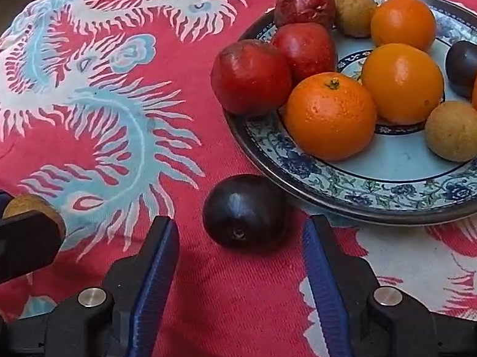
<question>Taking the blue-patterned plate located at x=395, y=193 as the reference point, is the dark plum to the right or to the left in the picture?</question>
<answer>left</answer>
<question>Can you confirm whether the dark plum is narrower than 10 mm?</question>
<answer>no</answer>
